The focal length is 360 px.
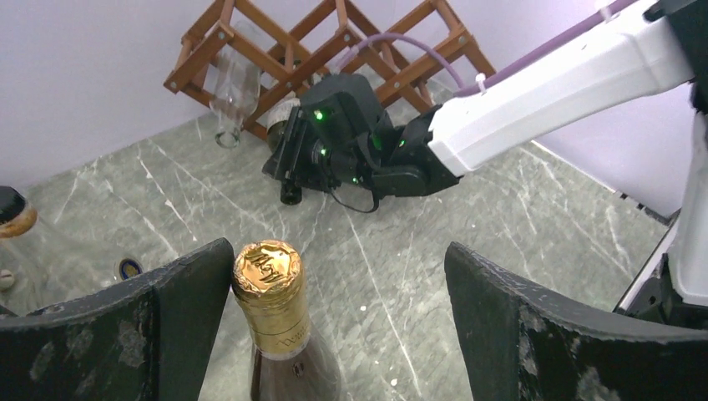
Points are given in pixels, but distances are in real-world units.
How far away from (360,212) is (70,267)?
36.9cm

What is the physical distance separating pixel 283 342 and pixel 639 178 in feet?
2.406

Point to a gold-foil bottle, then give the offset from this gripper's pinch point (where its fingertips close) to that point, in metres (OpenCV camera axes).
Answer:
(267,292), offset (-0.025, 0.016, -0.017)

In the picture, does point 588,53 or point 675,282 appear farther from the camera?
point 675,282

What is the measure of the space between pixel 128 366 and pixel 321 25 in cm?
77.9

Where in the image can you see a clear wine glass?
(230,92)

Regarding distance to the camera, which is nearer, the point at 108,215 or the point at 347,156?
the point at 347,156

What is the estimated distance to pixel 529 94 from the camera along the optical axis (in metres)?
0.272

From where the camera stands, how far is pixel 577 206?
602 millimetres

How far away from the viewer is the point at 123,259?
0.327m

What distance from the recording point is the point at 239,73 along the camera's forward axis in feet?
1.687

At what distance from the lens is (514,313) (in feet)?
0.278

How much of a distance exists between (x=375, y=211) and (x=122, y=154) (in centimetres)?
44.2

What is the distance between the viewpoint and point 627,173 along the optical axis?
0.652 m

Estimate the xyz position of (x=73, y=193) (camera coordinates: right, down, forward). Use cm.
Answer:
(-43.3, -1.5, 55.1)

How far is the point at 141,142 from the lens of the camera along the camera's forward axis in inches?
24.80

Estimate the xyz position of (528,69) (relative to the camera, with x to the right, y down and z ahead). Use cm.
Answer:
(13.4, -10.2, 27.3)

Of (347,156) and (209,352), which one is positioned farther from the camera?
(347,156)

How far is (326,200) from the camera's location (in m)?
0.576
